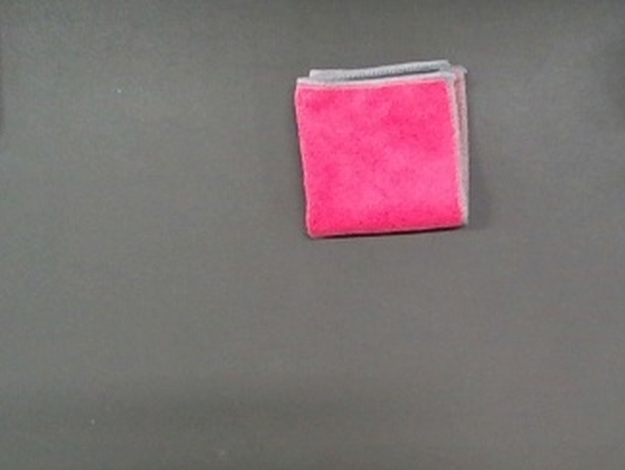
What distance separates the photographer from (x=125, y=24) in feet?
2.01

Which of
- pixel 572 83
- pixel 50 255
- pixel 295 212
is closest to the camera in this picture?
pixel 572 83

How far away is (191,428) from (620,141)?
1.360ft

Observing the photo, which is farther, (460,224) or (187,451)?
(187,451)

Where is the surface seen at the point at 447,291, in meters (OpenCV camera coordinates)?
(0.107, 0.045, 0.579)

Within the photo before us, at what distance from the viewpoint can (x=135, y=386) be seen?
633mm

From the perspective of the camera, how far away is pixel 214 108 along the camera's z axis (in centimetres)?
60.5

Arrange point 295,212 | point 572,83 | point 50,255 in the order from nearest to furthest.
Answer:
1. point 572,83
2. point 295,212
3. point 50,255

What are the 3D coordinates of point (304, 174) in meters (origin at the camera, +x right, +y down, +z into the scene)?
(-0.004, -0.045, 0.584)

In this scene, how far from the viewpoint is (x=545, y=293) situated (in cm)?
56.4

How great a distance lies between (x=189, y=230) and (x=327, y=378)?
0.533ft

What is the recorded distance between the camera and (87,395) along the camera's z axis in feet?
2.10

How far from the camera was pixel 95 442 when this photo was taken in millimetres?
642

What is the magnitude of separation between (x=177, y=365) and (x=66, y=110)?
0.22 metres

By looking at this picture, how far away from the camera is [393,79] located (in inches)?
22.36

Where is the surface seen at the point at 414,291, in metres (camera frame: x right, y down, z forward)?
(0.081, 0.045, 0.584)

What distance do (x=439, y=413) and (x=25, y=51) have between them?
17.06 inches

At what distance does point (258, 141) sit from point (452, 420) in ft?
0.89

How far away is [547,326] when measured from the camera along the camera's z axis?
56.6cm

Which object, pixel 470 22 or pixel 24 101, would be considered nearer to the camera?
pixel 470 22

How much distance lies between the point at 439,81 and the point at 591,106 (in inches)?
4.59

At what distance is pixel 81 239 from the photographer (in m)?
0.63
